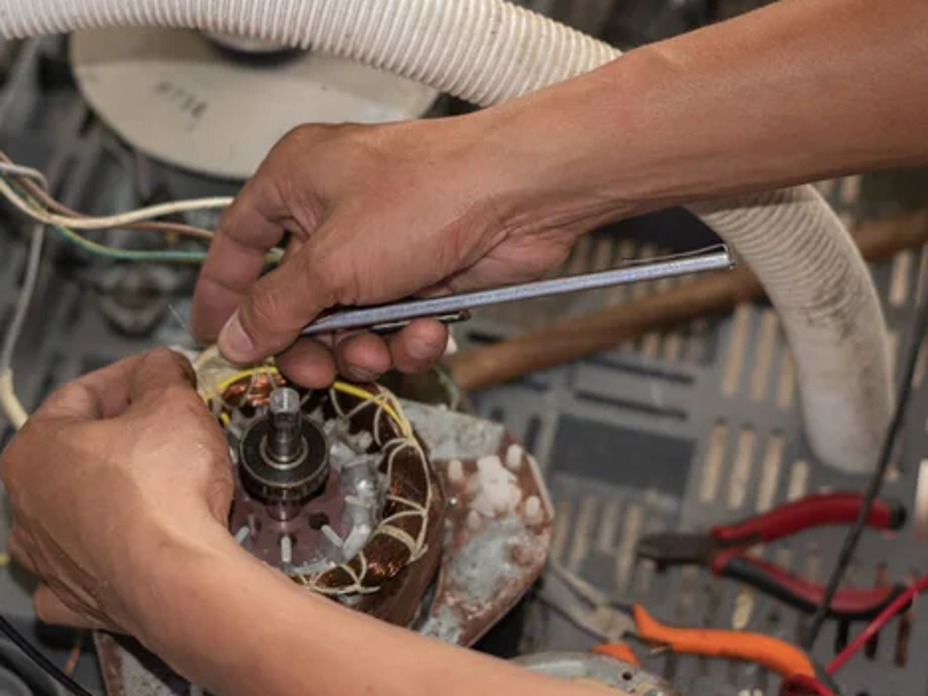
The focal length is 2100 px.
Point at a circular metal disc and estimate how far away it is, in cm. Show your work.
Position in the image: (225, 96)
Edge pixels: (78, 80), (427, 112)
Size in pixels = sqrt((427 - 78)^2 + (112 - 80)^2) = 350 px
Actual size: about 19.6 cm
Distance from the camera = focal length * actual size / size in pixels = 2100 * 19.6 / 350 = 117.6 cm
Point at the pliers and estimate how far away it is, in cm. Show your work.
Position in the image: (661, 633)
Edge pixels: (542, 593), (815, 671)
Size in pixels = sqrt((815 - 542)^2 + (671 - 593)^2) = 284 px
Actual size: about 14.4 cm
Distance from the camera = focal length * actual size / size in pixels = 2100 * 14.4 / 284 = 106.5 cm
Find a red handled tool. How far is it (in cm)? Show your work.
Position in the image: (770, 530)
Edge pixels: (637, 548), (903, 587)
Size in pixels = sqrt((903 - 637)^2 + (587 - 548)^2) = 269 px
Actual size: about 14.1 cm
Distance from the camera = focal length * actual size / size in pixels = 2100 * 14.1 / 269 = 110.1 cm
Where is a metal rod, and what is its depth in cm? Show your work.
Position in the image: (520, 290)
Edge pixels: (302, 334), (730, 258)
Size in pixels = sqrt((730 - 302)^2 + (334 - 258)^2) = 435 px
Actual size: about 19.8 cm
Distance from the camera = focal length * actual size / size in pixels = 2100 * 19.8 / 435 = 95.6 cm
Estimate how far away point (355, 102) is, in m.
1.18
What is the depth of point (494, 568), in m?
1.01
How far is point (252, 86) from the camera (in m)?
1.18
